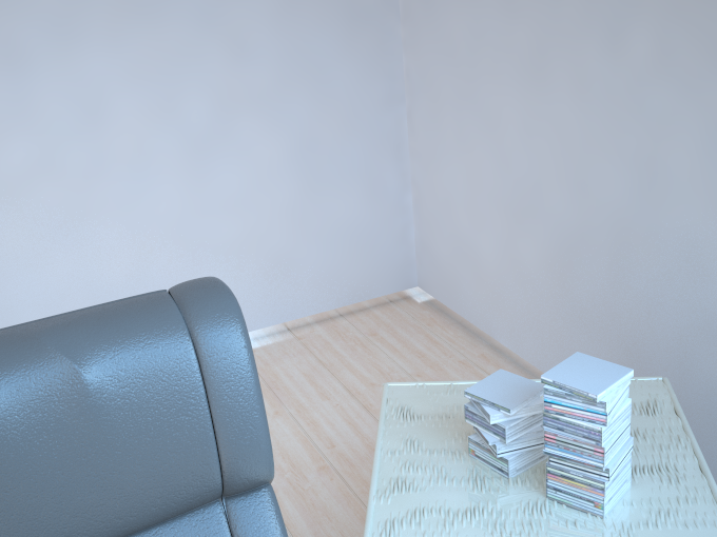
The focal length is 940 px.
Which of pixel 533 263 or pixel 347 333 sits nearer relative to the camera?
pixel 533 263

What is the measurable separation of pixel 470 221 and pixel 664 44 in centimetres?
128

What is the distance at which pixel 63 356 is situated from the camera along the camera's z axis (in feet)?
3.90

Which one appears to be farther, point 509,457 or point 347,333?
point 347,333

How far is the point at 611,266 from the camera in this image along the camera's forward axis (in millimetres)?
2940

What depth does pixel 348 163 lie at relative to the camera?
12.9 feet

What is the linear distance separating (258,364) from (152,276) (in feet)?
1.83

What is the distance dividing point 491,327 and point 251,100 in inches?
51.2

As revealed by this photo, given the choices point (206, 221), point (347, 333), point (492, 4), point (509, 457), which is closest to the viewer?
point (509, 457)

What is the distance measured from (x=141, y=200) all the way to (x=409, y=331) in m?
1.23

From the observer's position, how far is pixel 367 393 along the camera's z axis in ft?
11.4

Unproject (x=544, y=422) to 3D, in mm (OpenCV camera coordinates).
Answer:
(380, 317, 1938)

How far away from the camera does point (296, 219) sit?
3.90m

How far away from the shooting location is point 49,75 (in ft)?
10.8

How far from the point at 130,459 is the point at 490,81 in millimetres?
2405

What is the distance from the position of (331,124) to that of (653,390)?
190 cm

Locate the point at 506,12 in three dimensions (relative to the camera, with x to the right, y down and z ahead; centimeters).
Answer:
(48, -84, 313)

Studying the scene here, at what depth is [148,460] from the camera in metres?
1.23

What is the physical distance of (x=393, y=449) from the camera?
7.32 ft

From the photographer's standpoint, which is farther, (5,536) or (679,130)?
(679,130)

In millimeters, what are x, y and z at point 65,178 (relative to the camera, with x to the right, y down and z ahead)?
(-1092, -337, 3436)

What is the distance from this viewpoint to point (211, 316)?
1.26 m

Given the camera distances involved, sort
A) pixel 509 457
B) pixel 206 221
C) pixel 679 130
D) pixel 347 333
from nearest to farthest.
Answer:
pixel 509 457, pixel 679 130, pixel 206 221, pixel 347 333
